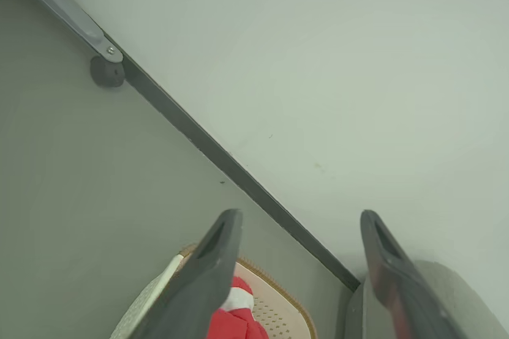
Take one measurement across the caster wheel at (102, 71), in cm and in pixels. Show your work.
Actual size ~ 6.5 cm
Edge pixels: (90, 71), (124, 71)
Apparent size = 124 - 90 = 34 px
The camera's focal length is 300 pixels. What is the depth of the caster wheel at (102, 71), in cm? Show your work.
Distance from the camera = focal length * actual size / apparent size = 300 * 6.5 / 34 = 57.4 cm
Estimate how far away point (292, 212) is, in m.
0.781
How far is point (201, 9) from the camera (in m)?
0.523
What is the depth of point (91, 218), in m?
0.462
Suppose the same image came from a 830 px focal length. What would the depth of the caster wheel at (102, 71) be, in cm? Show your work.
Distance from the camera = focal length * actual size / apparent size = 830 * 6.5 / 34 = 158.7 cm
